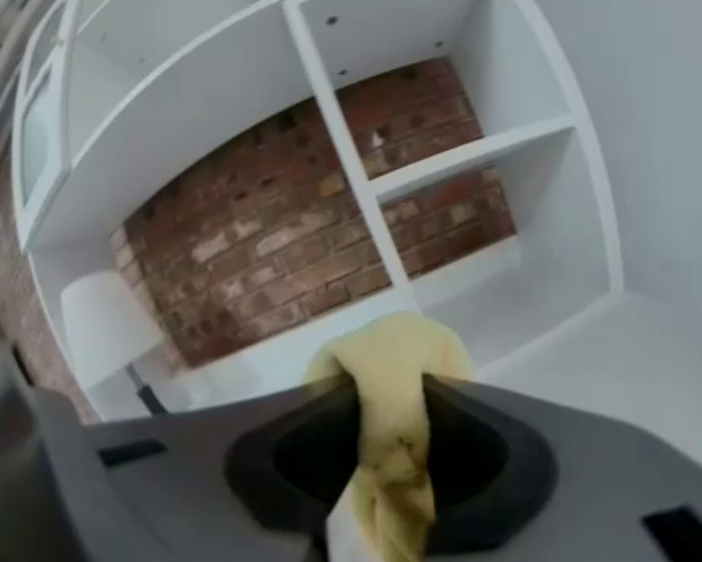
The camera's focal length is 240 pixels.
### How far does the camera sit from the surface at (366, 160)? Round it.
Estimated at 19 in.

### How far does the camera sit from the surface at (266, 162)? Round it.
Estimated at 20 in.

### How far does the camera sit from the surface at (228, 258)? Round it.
Estimated at 23 in.

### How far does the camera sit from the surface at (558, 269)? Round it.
Estimated at 13 in.

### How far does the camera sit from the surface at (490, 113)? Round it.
Estimated at 12 in.

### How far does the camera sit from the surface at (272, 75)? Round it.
Estimated at 12 in.

